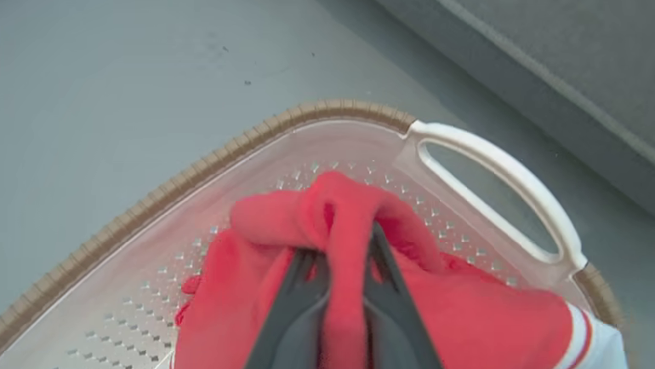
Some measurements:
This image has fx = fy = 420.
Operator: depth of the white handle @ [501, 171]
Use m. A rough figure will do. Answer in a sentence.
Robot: The depth of the white handle @ [501, 171] is 0.20 m.
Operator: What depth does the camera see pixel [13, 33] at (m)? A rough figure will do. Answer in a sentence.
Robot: Along the camera's viewing axis, pixel [13, 33] is 0.45 m out.
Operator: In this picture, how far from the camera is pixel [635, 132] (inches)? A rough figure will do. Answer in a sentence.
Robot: The distance between the lens and pixel [635, 132] is 11 in.
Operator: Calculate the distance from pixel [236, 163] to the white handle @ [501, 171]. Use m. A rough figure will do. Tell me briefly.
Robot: Straight-line distance, pixel [236, 163] to the white handle @ [501, 171]: 0.14 m.
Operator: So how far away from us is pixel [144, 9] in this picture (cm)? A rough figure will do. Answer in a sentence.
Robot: Seen from the camera, pixel [144, 9] lies at a depth of 47 cm.
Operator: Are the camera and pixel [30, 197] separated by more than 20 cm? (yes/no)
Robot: Yes
